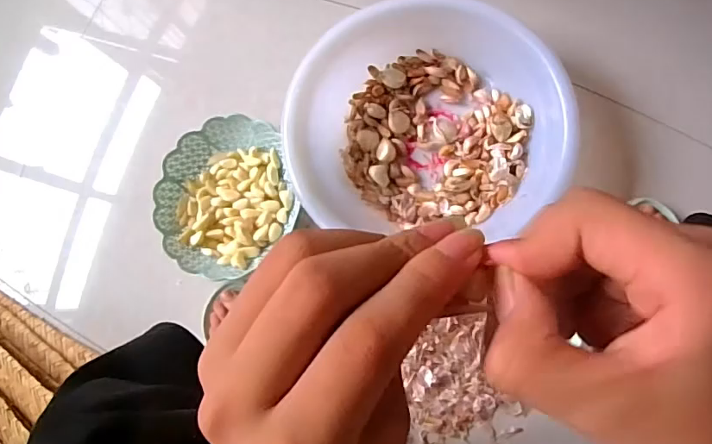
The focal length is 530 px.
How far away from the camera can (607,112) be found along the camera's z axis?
0.650 m

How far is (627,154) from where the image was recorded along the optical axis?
2.068 feet

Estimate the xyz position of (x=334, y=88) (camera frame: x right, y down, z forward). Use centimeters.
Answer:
(-3.1, -17.0, 66.4)

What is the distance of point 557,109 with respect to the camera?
0.585 meters

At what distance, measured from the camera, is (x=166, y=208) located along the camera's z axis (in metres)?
0.682

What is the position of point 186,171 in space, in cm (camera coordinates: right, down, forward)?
(-23.5, -7.2, 70.3)

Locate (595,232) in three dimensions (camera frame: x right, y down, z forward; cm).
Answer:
(5.6, 0.2, 11.7)

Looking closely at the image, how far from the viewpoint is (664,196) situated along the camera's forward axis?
60.3 cm

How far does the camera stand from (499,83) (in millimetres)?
648

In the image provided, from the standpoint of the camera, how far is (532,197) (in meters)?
0.583

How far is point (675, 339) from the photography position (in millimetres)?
102

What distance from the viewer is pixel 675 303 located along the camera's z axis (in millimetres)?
102
